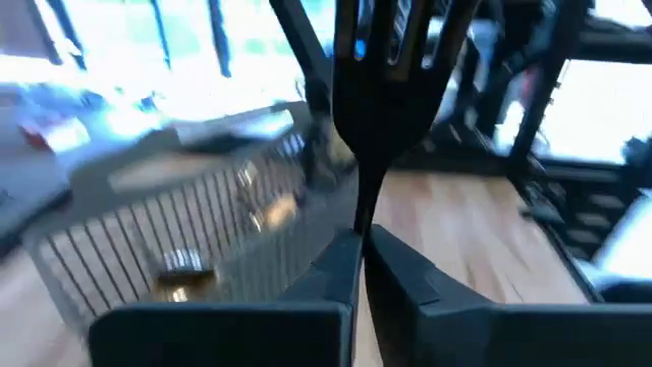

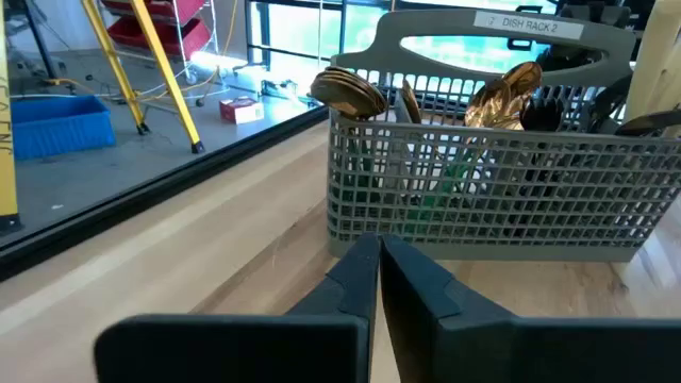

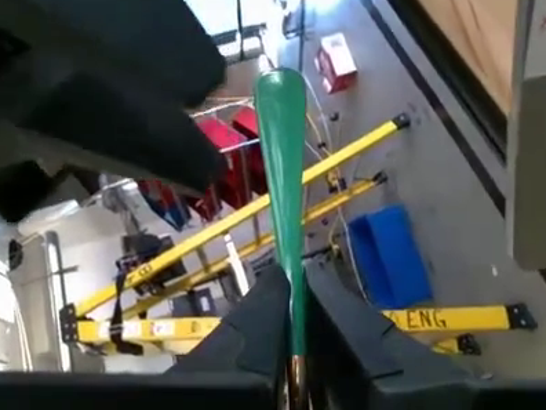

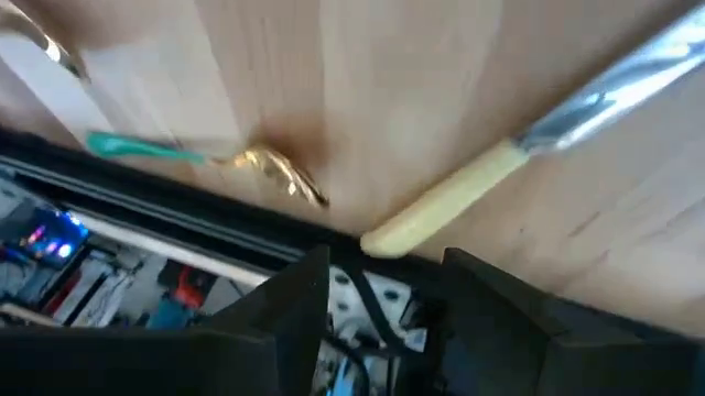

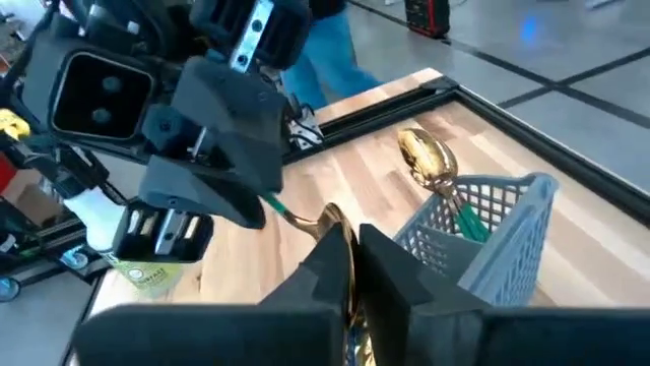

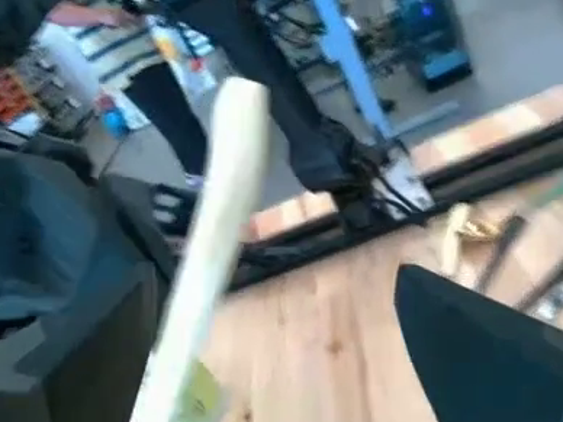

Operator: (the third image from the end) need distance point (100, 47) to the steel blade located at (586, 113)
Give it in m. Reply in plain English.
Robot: Around 0.20 metres.
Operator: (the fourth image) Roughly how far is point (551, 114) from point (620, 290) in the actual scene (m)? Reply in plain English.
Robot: It comes to 0.13 metres.
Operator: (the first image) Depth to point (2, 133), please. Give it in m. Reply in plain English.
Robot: Roughly 2.24 metres.
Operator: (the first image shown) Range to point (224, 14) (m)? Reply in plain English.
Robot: Looks like 2.96 metres.
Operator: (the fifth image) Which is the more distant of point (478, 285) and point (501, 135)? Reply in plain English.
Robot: Point (501, 135) is more distant.
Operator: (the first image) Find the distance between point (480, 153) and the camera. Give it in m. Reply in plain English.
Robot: Depth: 0.63 metres.
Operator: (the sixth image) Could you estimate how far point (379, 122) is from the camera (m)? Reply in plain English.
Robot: The camera is 2.20 metres from point (379, 122).
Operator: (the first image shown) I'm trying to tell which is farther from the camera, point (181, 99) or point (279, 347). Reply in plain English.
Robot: The more distant is point (181, 99).
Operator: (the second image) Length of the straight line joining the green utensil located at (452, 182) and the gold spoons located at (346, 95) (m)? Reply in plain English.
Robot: 0.14 metres
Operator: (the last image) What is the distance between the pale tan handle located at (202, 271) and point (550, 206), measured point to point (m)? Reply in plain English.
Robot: Roughly 0.51 metres.
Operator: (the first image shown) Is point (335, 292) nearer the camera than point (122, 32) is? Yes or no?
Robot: Yes
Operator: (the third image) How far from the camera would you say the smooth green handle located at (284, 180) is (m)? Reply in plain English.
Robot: I'd estimate 0.10 metres.
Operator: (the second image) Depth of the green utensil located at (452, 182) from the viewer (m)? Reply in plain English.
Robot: 0.31 metres from the camera.
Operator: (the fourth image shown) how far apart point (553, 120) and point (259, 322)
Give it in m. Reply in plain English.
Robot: Estimated: 0.11 metres.
